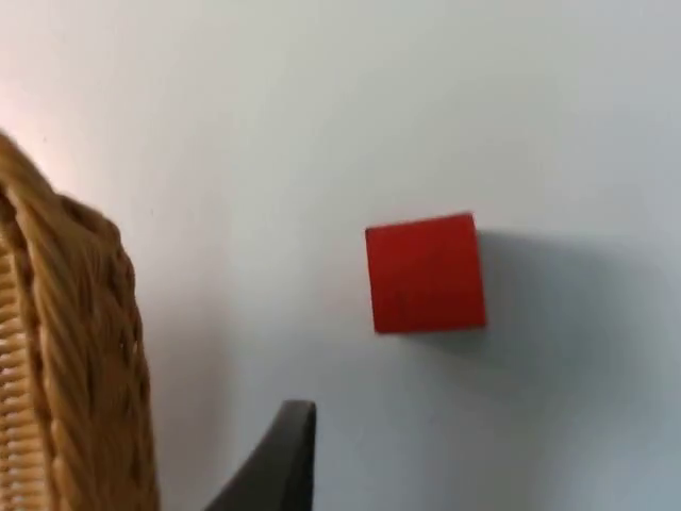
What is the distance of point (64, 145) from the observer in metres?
0.401

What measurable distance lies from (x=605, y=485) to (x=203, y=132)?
279 mm

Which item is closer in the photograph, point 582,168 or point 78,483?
point 78,483

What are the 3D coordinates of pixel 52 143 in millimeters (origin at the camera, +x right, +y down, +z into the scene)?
(-176, -81, 403)

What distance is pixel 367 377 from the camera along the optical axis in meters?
0.334

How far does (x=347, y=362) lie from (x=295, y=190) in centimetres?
9.9

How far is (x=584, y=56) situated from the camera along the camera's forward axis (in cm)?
32.6

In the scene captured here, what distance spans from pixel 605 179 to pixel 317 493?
212 mm

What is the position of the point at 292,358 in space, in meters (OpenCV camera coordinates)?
(-0.025, 0.045, 0.346)

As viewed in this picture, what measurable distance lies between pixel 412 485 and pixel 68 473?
17.9 centimetres

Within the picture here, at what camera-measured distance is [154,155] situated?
1.258 ft

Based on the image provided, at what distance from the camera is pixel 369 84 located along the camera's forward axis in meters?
0.354

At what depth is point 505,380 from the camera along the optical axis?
1.039 ft

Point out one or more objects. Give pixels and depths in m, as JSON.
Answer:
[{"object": "red cube", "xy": [426, 273], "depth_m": 0.285}, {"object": "woven wicker basket", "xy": [64, 362], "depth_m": 0.197}]

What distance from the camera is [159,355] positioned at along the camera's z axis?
36.7cm

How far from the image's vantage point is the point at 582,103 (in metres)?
0.324

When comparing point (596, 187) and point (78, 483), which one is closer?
point (78, 483)
